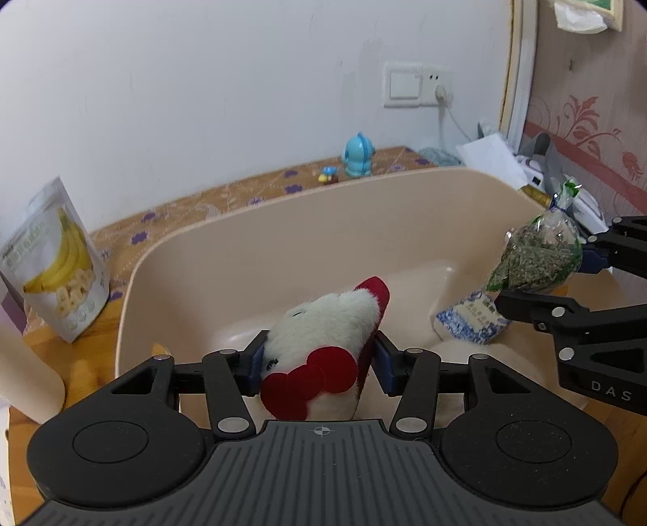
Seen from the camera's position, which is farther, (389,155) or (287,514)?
(389,155)

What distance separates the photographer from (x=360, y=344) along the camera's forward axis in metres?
0.119

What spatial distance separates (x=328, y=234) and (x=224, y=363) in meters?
0.155

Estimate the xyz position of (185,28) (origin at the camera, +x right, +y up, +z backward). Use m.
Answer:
(-0.191, 0.330, -0.292)

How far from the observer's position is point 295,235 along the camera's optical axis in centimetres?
22.1

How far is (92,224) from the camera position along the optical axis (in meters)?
0.407

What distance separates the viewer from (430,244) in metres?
0.280

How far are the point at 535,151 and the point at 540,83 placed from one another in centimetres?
21.9

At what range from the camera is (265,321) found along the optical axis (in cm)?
25.7

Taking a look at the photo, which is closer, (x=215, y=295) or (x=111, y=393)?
(x=111, y=393)

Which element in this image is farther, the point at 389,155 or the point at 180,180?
the point at 389,155

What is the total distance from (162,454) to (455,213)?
0.916 ft

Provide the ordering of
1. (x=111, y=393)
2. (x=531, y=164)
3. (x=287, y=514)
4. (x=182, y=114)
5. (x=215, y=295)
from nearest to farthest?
(x=287, y=514) < (x=111, y=393) < (x=215, y=295) < (x=182, y=114) < (x=531, y=164)

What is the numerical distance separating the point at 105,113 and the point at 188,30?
17.0 cm

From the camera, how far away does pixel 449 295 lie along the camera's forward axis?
10.93 inches

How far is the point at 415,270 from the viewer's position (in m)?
0.292

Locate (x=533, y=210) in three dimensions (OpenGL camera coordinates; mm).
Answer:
(173, 45, -199)

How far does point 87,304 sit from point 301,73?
44.5cm

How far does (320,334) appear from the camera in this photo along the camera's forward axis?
0.384ft

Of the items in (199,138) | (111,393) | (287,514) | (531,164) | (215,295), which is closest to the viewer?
(287,514)

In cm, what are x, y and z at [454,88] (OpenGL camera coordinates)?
(28.7, 38.4, -52.7)

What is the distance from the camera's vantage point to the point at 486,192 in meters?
0.235

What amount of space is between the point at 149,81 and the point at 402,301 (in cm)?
44.0
